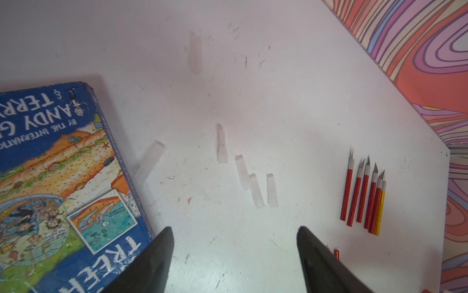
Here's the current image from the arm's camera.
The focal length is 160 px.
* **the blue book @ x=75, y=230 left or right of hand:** left
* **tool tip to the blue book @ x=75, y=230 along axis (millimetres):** 29
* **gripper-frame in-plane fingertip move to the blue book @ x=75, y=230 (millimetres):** left: 132 and down: 33
